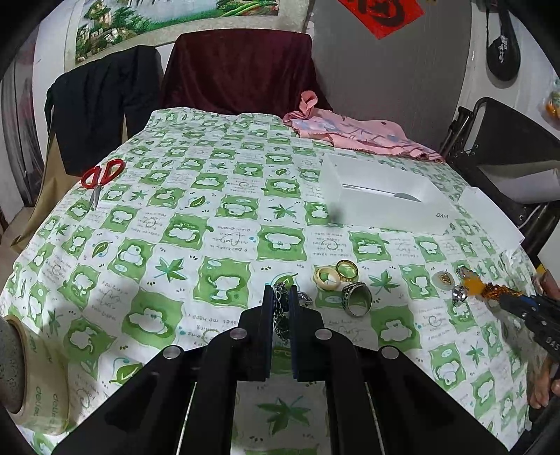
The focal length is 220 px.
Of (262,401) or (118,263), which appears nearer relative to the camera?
(262,401)

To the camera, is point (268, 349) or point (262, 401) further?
point (262, 401)

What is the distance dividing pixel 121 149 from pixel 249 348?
47.4 centimetres

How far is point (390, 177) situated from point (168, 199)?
0.314m

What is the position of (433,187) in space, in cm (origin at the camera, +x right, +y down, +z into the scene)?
(24.0, -8.0, 27.0)

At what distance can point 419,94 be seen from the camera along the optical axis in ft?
2.089

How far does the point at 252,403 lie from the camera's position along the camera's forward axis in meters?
0.099

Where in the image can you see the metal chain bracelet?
(279, 308)

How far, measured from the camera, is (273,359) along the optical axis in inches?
4.84

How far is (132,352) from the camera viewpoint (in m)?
0.105

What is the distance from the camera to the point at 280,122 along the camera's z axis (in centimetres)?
51.0

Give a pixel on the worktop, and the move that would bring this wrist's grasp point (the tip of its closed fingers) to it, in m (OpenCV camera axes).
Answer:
[224,210], offset (-0.060, -0.064, 0.094)

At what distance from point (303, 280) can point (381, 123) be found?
824 millimetres

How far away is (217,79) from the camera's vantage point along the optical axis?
1.593 ft

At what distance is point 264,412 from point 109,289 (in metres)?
0.151

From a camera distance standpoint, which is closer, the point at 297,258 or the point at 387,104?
the point at 297,258

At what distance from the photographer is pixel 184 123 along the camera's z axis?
0.472 m

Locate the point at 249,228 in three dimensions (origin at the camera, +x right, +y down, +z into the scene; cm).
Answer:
(-3.1, -0.9, 21.0)

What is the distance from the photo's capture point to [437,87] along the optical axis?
59.2cm
